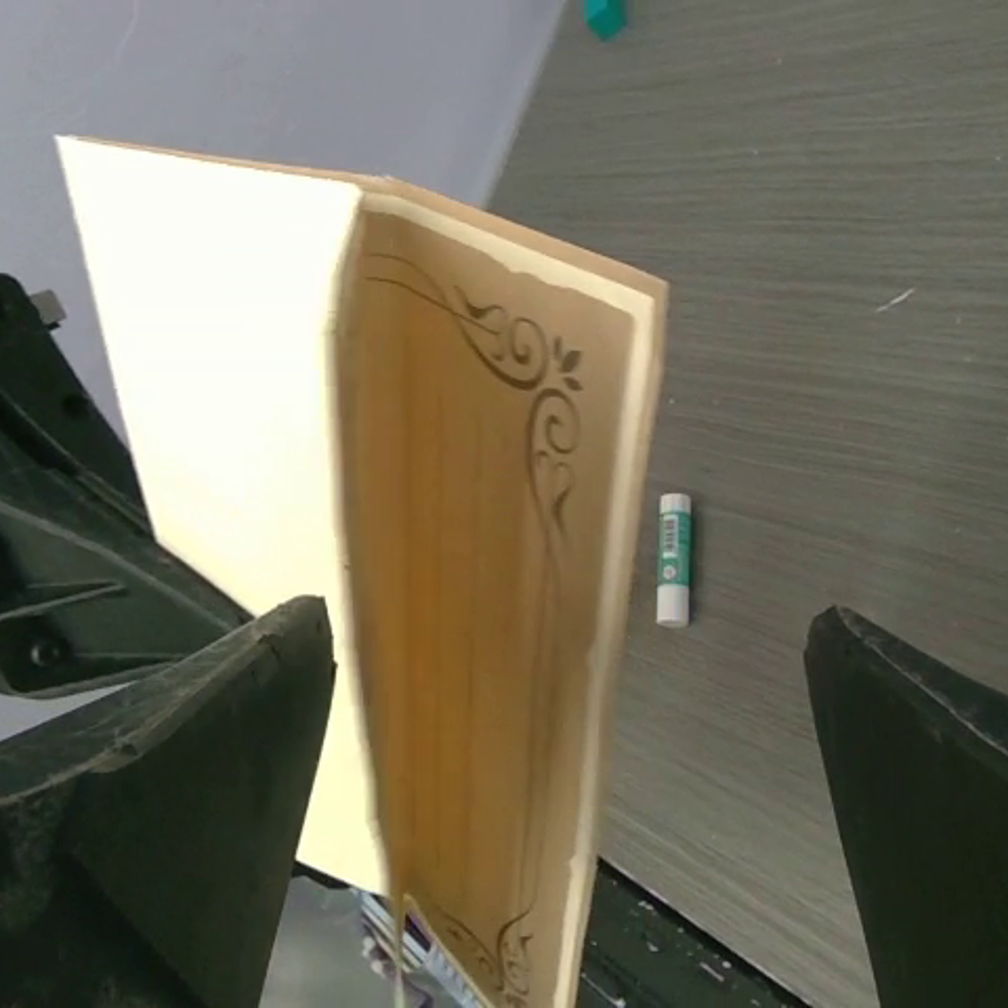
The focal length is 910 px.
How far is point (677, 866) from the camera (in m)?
0.518
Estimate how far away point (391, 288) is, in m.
0.141
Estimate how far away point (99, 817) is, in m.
0.078
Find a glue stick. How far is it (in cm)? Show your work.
Position in the image: (673, 505)
Edges: (675, 494), (675, 626)
Apparent size = 626 - 494 = 132 px
Actual size ~ 8.3 cm
Distance = focal length * actual size / apparent size = 910 * 8.3 / 132 = 57.2 cm
